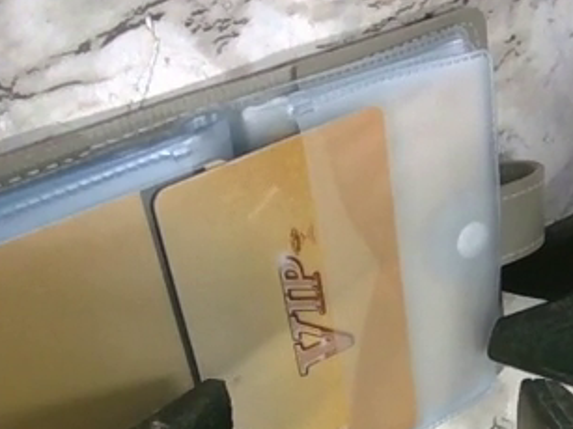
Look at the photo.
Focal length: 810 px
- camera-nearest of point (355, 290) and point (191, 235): point (191, 235)
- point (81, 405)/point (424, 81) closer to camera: point (81, 405)
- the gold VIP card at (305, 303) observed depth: 16.8 cm
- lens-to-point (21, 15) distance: 13.6 cm
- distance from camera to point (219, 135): 15.3 cm
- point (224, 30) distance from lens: 15.8 cm
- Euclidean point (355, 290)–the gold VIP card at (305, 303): 1.4 cm
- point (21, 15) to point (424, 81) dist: 8.0 cm
